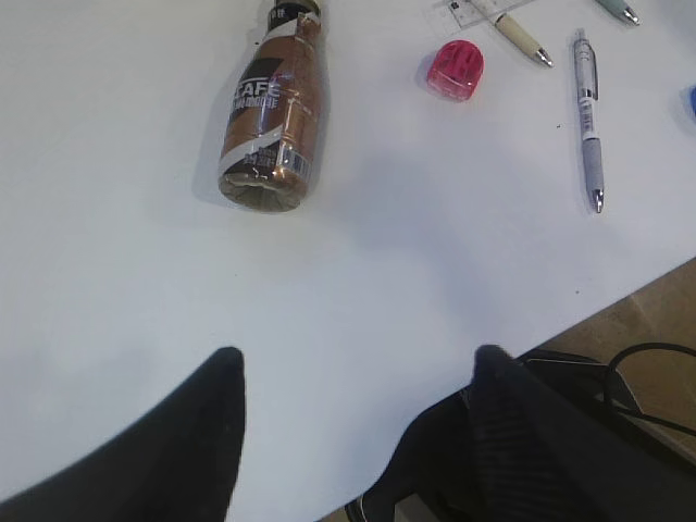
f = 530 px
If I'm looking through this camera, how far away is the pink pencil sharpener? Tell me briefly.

The pink pencil sharpener sits about 393 millimetres away.

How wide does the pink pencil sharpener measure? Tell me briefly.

Maybe 36 millimetres.

